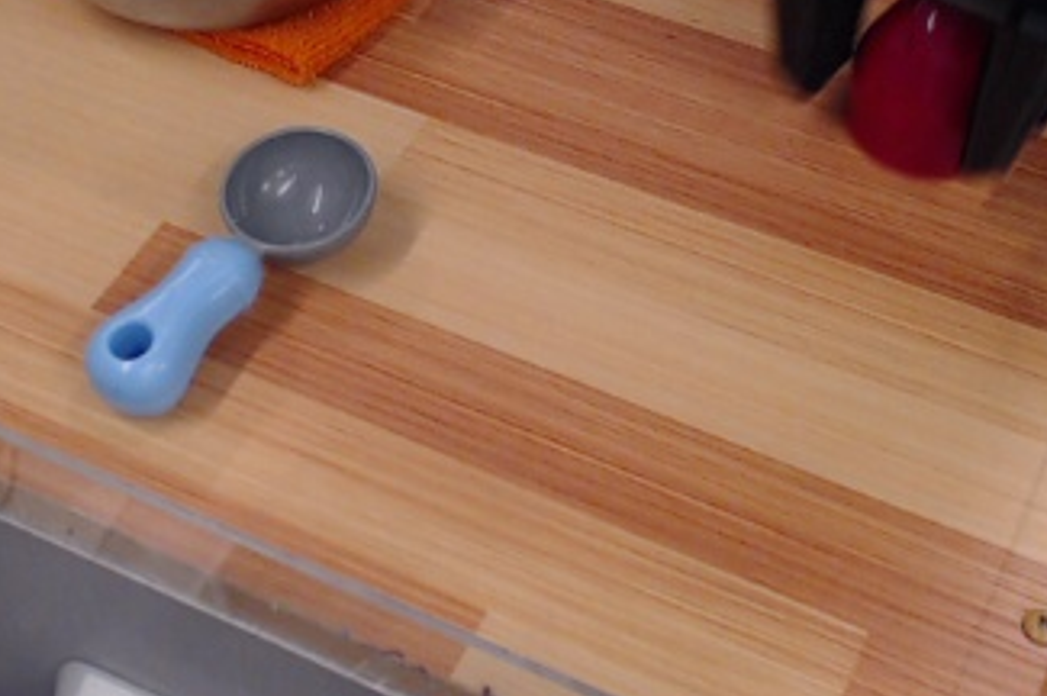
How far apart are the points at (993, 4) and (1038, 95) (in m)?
0.023
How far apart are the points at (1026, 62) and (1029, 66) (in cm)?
0.1
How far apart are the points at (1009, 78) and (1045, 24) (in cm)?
1.8
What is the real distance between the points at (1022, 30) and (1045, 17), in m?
0.006
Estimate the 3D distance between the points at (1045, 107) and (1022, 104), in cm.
0.5
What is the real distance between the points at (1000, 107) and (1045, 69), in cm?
1.8
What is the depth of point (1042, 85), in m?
0.429
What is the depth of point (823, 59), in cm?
48.0
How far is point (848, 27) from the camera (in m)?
0.484
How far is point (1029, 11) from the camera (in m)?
0.428
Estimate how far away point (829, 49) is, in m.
0.480
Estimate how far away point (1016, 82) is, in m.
0.434
